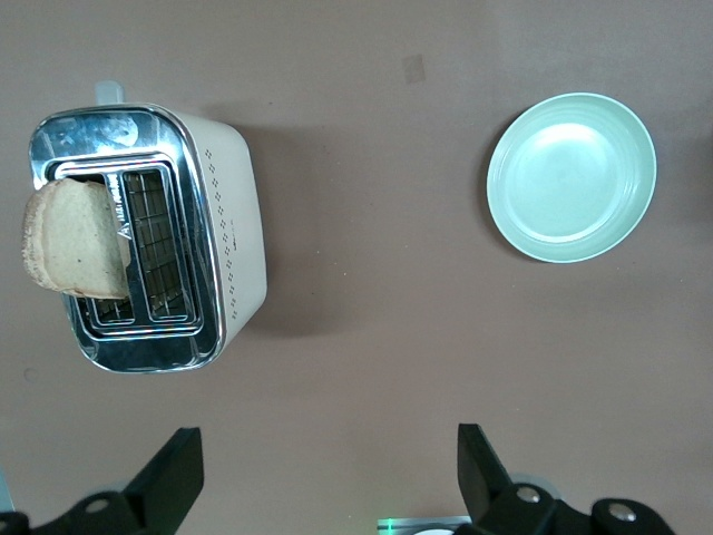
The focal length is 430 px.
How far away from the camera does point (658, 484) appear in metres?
0.633

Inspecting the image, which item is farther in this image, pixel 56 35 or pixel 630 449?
pixel 630 449

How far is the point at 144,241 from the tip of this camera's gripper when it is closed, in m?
0.319

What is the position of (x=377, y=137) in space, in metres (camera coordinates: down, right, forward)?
(-0.166, 0.021, 0.533)

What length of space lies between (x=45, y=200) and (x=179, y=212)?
0.330 feet

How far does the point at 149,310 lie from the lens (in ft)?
1.337

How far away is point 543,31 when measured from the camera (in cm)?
49.7

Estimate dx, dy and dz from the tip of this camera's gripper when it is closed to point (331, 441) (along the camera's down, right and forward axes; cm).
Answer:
(19.1, -3.3, 47.7)

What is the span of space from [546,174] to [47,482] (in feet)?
2.864

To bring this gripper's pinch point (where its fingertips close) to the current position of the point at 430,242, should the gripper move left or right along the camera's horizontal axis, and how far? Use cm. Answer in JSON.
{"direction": "right", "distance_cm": 10.2}

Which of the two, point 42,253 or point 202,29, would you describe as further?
point 202,29

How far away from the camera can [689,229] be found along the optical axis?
0.543 meters

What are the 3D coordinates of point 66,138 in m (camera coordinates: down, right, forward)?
(-0.114, -0.252, 0.367)

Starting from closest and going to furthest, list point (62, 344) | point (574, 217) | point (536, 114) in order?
point (536, 114) → point (574, 217) → point (62, 344)

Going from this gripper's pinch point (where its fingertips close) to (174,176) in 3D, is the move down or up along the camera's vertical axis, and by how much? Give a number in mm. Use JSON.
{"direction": "up", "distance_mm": 145}

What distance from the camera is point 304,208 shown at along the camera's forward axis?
55.8cm

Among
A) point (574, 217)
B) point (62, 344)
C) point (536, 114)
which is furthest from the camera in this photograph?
point (62, 344)

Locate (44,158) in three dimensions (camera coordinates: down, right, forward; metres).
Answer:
(-0.099, -0.275, 0.372)

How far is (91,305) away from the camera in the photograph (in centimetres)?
40.4

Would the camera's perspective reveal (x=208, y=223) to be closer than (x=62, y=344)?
Yes

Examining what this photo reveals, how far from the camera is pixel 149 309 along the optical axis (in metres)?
0.408

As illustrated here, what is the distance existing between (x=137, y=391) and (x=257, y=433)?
0.617 feet

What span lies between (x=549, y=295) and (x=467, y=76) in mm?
298

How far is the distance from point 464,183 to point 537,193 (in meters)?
0.092

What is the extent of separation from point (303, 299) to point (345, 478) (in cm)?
29.2

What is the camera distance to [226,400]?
2.074 feet

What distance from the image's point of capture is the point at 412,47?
1.662 feet
